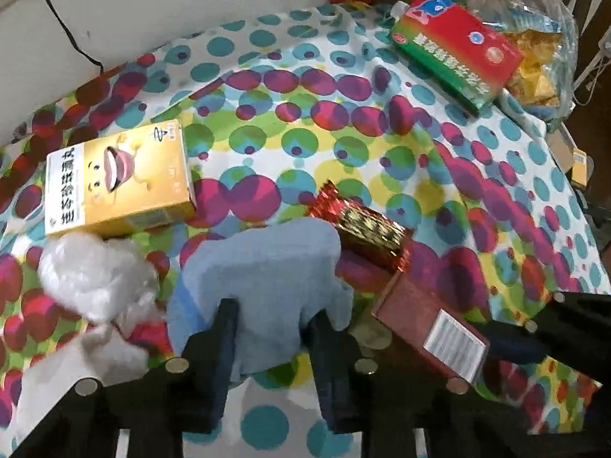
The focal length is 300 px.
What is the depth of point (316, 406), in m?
0.132
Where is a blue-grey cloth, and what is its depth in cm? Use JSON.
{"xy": [277, 269], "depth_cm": 12.1}
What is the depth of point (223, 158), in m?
0.187
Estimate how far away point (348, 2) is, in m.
0.276
